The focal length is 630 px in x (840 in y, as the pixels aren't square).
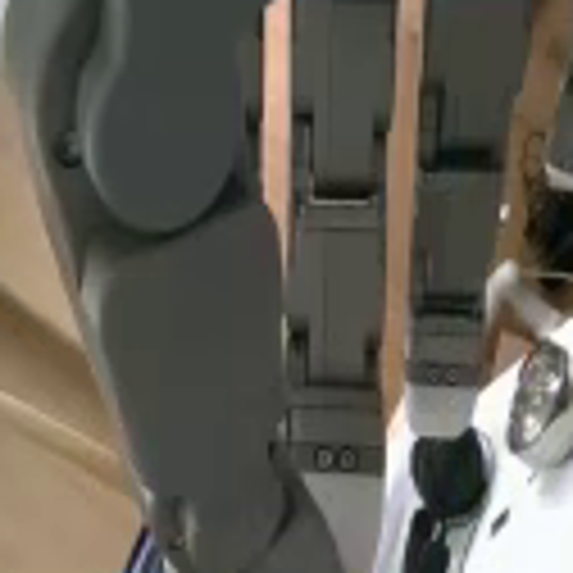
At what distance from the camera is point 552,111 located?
3.220 m

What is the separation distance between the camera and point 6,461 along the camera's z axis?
250.4 cm

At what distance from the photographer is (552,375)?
69.1 cm

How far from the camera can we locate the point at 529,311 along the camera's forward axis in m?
2.571

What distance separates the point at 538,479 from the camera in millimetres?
708

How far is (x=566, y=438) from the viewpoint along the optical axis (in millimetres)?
651

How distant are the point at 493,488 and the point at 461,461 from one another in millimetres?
51

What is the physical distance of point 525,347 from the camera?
7.058 ft

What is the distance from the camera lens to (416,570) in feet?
2.836

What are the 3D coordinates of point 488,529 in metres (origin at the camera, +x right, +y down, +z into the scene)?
(0.261, 0.237, 0.779)

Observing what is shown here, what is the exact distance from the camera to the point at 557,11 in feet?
9.530

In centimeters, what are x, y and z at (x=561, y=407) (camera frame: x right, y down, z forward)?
(29.8, 9.8, 65.6)

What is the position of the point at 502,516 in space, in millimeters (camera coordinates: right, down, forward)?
(272, 218, 760)
